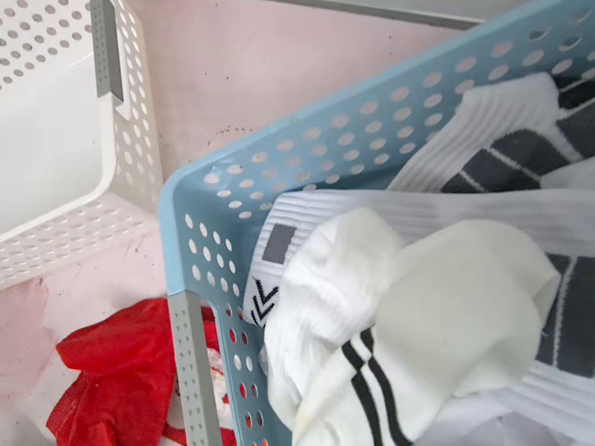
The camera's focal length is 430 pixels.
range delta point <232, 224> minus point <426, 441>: 6.4 cm.
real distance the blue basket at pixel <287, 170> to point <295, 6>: 15.7 cm.
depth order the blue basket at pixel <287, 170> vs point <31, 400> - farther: Point <31, 400>.
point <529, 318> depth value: 15.7 cm.
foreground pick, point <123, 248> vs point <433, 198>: Point <433, 198>.
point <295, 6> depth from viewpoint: 34.6 cm.
